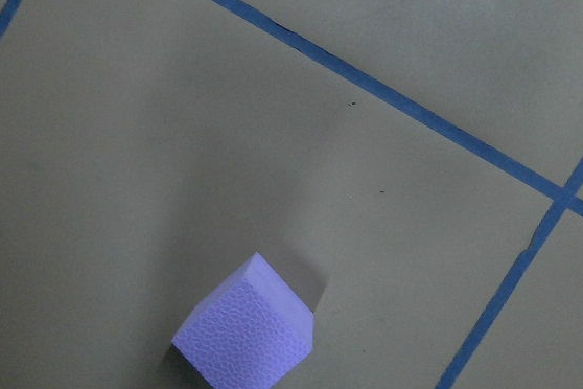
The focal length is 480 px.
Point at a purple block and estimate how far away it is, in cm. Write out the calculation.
Location: (246, 336)
Opposite edges: (202, 374), (293, 293)
Span in pixels = sqrt((293 - 202)^2 + (374 - 293)^2) = 122 px
True span: about 7.7 cm
Depth = focal length * true span / span in pixels = 480 * 7.7 / 122 = 30.3 cm
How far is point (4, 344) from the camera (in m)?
0.35
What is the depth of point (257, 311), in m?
0.28
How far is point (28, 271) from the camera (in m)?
0.35
